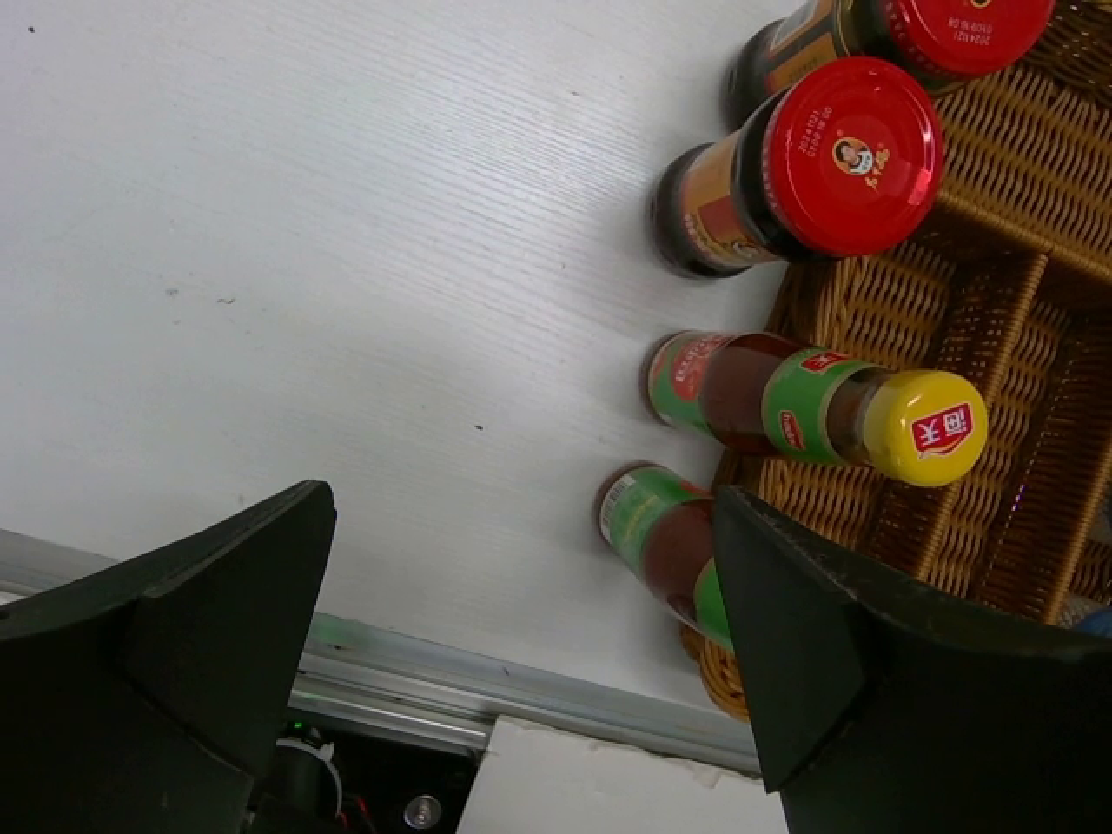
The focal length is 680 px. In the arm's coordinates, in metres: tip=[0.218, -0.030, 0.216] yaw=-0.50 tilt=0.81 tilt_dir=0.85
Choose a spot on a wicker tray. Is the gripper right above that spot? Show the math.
Wicker tray: pixel (998, 294)
Going straight down, the gripper lands at: (446, 416)
Gap right in the picture ≈ 0.284 m
Gap up in the picture ≈ 0.063 m
Picture right, in the arm's axes = (cos(yaw), sin(yaw)) = (cos(-0.50), sin(-0.50)) = (0.878, -0.479)
Picture up, in the arm's axes = (-sin(yaw), cos(yaw)) = (0.479, 0.878)
Move = gap right · picture right + gap up · picture up = 0.284 · (0.878, -0.479) + 0.063 · (0.479, 0.878) = (0.280, -0.081) m
Goal = tip + move = (0.218, -0.030) + (0.280, -0.081) = (0.498, -0.111) m
Length of the move = √(0.280² + (-0.081)²) = 0.291 m
Lined up (within 0.02 m)? 0.291 ≥ 0.02, so no
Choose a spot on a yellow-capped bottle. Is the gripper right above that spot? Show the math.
Yellow-capped bottle: pixel (761, 391)
Going straight down, the gripper lands at: (446, 416)
Gap right in the picture ≈ 0.104 m
Gap up in the picture ≈ 0.018 m
Picture right, in the arm's axes = (cos(yaw), sin(yaw)) = (cos(-0.50), sin(-0.50)) = (0.878, -0.479)
Picture up, in the arm's axes = (-sin(yaw), cos(yaw)) = (0.479, 0.878)
Move = gap right · picture right + gap up · picture up = 0.104 · (0.878, -0.479) + 0.018 · (0.479, 0.878) = (0.100, -0.034) m
Goal = tip + move = (0.218, -0.030) + (0.100, -0.034) = (0.318, -0.064) m
Length of the move = √(0.100² + (-0.034)²) = 0.106 m
Lined up (within 0.02 m)? 0.106 ≥ 0.02, so no
